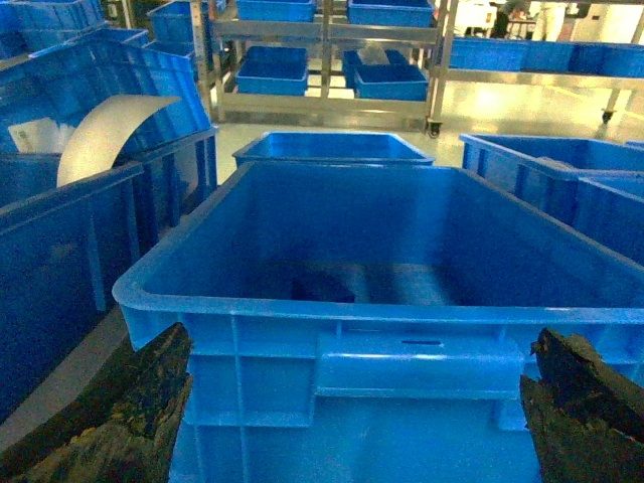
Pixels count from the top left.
the surface at column 434, row 389/the curved white sheet near column 106, row 131 farther from lens: curved white sheet near column 106, row 131
depth of the surface at column 179, row 262 (centimetres): 27.6
the surface at column 561, row 457 depth (centimetres): 8.5
camera depth of the surface at column 451, row 208 (centimetres): 59.5
range to the surface at column 219, row 358 (centimetres): 21.1
the surface at column 171, row 237 observed depth (centimetres): 28.8
measured distance the curved white sheet near column 106, row 131 to the surface at column 434, row 389 (centimetres): 52.1
